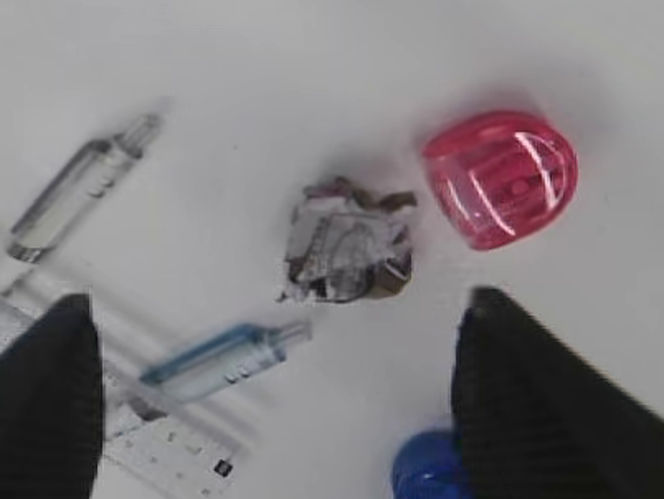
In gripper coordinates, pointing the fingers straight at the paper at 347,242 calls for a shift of 23 mm right and 49 mm down.
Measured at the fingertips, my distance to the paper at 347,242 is 114 mm.
